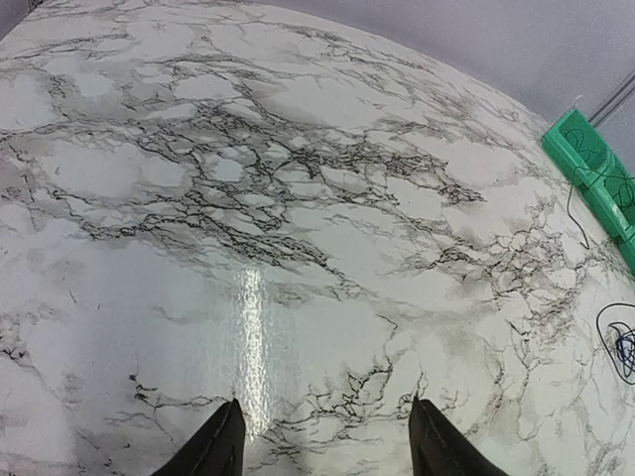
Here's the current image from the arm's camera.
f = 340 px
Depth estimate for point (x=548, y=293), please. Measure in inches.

It's roughly 11 inches from the lens.

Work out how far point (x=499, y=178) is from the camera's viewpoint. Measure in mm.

Estimated at 357 millimetres.

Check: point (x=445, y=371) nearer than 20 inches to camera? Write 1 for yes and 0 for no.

1

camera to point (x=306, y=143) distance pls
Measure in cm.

Close to 26 centimetres.

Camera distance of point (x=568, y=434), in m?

I'd estimate 0.21 metres.

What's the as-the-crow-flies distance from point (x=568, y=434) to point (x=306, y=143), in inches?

Best guess: 14 inches.

